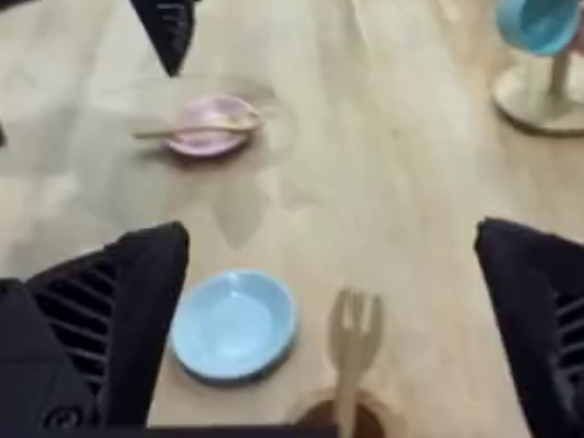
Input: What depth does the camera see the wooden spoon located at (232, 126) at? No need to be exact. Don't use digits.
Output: fifty-three centimetres
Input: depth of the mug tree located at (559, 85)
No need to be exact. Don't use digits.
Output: forty-nine centimetres
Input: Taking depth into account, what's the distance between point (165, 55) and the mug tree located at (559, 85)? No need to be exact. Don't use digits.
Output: thirty-two centimetres
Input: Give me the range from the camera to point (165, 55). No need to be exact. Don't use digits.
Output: thirty-five centimetres
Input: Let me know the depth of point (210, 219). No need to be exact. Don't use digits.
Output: forty-seven centimetres
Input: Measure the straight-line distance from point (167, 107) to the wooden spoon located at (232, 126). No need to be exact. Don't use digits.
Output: nine centimetres
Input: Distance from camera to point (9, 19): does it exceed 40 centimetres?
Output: yes
